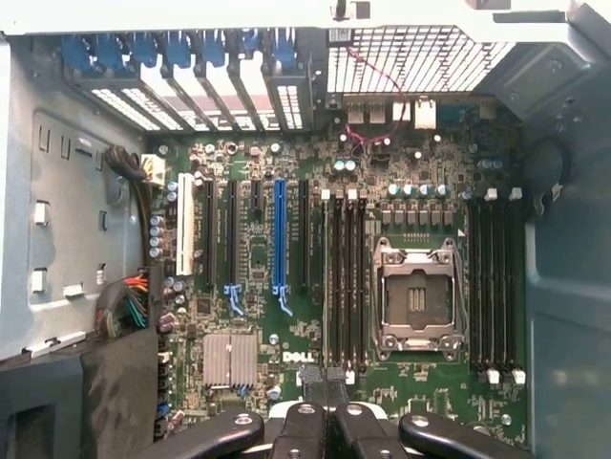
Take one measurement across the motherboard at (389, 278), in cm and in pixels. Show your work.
Physical size: about 30.4 cm
Edge pixels: (165, 283), (522, 276)
Size in the image = sqrt((522 - 165)^2 + (283 - 276)^2) = 357 px
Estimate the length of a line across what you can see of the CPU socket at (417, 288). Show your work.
Physical size: about 8.5 cm
Edge pixels: (417, 249), (417, 351)
Size in the image = 351 - 249 = 102 px
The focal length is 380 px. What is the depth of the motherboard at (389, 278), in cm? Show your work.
Depth = focal length * physical size / size in the image = 380 * 30.4 / 357 = 32.4 cm
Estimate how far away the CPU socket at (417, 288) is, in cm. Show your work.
Depth = focal length * physical size / size in the image = 380 * 8.5 / 102 = 31.7 cm
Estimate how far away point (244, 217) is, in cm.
32.9
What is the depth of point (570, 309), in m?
0.26
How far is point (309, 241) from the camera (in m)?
0.32
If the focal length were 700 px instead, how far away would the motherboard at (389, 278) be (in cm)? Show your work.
Depth = focal length * physical size / size in the image = 700 * 30.4 / 357 = 59.6 cm
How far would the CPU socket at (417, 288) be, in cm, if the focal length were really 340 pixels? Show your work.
Depth = focal length * physical size / size in the image = 340 * 8.5 / 102 = 28.3 cm
